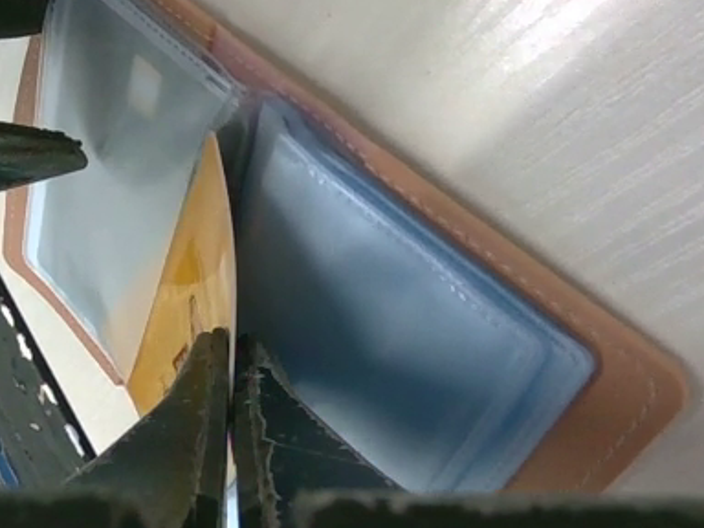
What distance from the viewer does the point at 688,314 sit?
0.367ft

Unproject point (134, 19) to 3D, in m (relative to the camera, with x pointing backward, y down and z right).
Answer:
(-0.155, -0.049, -0.044)

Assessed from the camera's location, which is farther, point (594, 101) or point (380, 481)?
point (594, 101)

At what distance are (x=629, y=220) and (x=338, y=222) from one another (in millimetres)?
46

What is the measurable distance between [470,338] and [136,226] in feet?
0.274

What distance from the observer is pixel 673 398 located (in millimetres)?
115

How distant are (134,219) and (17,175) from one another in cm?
2.7

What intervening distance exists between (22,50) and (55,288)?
64 millimetres

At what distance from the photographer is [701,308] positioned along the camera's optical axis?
11.1 cm

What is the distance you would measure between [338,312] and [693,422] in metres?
0.057

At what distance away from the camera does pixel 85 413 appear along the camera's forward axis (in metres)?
0.229

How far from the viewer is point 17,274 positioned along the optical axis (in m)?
0.226

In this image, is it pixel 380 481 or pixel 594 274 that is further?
pixel 594 274

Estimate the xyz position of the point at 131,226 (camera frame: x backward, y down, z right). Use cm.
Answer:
(-17.5, -0.9, -5.0)

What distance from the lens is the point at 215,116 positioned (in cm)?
14.7

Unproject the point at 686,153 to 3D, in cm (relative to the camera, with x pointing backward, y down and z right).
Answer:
(-10.6, -1.4, 4.2)

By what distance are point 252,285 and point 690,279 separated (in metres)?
0.078

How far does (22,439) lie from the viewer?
26.2 cm

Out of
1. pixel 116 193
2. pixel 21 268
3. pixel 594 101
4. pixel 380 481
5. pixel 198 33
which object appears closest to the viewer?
pixel 380 481

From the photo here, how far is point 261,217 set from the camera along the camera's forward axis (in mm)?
148

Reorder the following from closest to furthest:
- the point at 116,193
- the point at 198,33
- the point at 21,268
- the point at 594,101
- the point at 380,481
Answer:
the point at 380,481, the point at 594,101, the point at 198,33, the point at 116,193, the point at 21,268

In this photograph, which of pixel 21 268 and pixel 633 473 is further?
pixel 21 268

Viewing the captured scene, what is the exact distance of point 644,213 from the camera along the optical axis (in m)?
0.112
